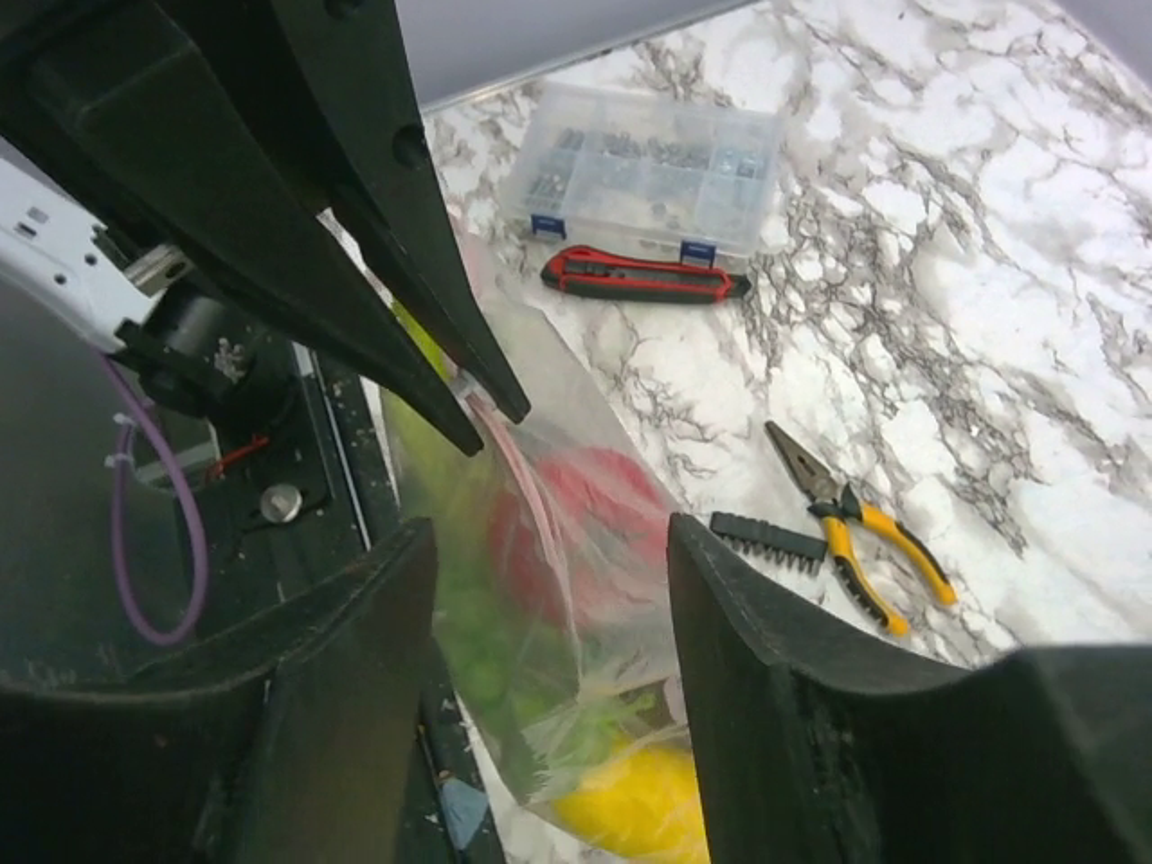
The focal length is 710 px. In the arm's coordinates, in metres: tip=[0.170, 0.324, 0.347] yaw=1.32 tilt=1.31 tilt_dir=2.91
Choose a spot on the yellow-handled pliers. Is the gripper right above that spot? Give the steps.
Yellow-handled pliers: pixel (837, 504)
Going straight down, the gripper lands at: (610, 686)
Error right in the picture ≈ 0.156 m
Error up in the picture ≈ 0.111 m
Picture right, in the arm's axes = (cos(yaw), sin(yaw)) = (cos(1.32), sin(1.32)) = (0.248, 0.969)
Picture up, in the arm's axes = (-sin(yaw), cos(yaw)) = (-0.969, 0.248)
Move = error right · picture right + error up · picture up = 0.156 · (0.248, 0.969) + 0.111 · (-0.969, 0.248) = (-0.069, 0.179) m
Goal = tip + move = (0.170, 0.324) + (-0.069, 0.179) = (0.101, 0.503) m
Distance to move = √((-0.069)² + 0.179²) = 0.192 m
Lined up (within 0.02 m)? 0.192 ≥ 0.02, so no
